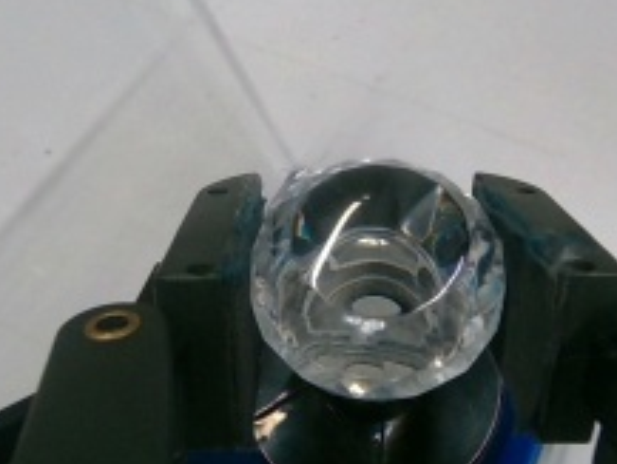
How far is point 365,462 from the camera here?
4.25 inches

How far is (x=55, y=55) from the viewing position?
22.0 cm

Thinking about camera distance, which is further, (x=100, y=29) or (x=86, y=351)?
(x=100, y=29)

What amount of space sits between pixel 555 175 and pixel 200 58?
0.402 ft

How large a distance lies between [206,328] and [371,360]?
0.076ft

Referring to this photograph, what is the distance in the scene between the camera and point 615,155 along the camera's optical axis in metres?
0.185

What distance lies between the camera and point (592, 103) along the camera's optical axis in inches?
7.70

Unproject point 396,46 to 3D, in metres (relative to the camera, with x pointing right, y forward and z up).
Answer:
(0.030, 0.213, 0.063)

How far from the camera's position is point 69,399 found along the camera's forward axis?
6.5 centimetres

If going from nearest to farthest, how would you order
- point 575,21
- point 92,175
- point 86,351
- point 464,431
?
point 86,351 < point 464,431 < point 92,175 < point 575,21

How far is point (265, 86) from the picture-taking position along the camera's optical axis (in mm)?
207

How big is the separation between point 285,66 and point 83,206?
8.0cm

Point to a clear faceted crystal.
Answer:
[376,280]

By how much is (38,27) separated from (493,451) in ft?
0.676

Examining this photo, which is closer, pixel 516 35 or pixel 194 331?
pixel 194 331

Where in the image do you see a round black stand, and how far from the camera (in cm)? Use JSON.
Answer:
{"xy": [379, 445], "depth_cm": 10.9}

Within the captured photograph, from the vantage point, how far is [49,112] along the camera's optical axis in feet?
0.679

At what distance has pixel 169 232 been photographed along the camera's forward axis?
181mm

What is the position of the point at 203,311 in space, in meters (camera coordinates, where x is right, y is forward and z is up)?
(-0.014, 0.080, -0.010)
